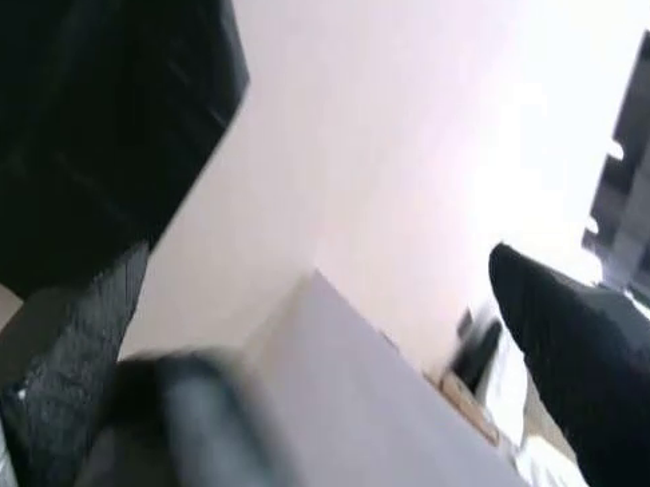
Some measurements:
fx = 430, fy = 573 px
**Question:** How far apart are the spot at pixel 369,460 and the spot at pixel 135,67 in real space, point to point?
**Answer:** About 58.4 cm.

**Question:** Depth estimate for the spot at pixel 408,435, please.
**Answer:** About 72.5 cm.

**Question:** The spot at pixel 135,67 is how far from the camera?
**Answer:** About 39.6 cm.

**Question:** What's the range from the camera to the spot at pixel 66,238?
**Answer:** About 41.4 cm.

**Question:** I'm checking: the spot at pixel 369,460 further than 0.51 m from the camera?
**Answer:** Yes.

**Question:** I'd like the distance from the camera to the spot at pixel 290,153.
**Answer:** About 68.7 cm.

